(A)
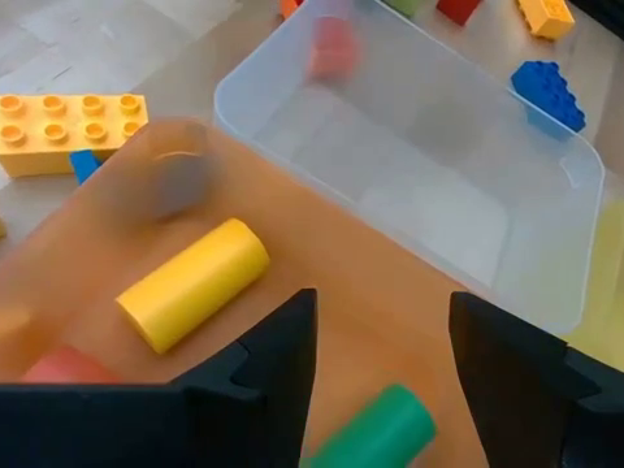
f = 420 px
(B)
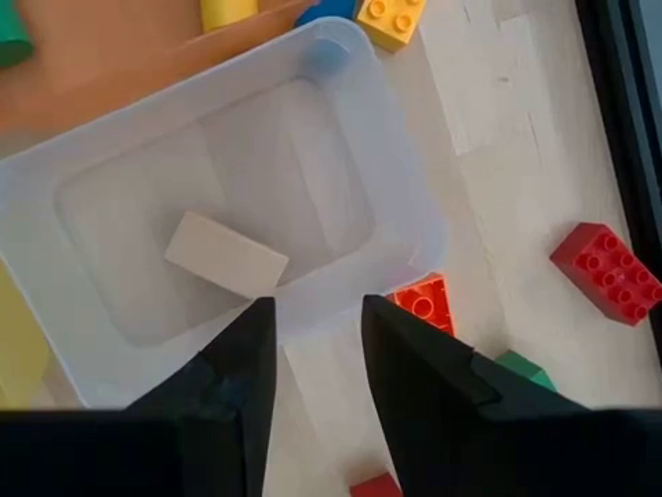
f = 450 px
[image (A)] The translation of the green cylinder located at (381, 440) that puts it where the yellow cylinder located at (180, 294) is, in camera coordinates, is 82 mm to the left, 60 mm up and 2 mm back.
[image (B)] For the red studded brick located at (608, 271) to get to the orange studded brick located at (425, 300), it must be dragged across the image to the left.
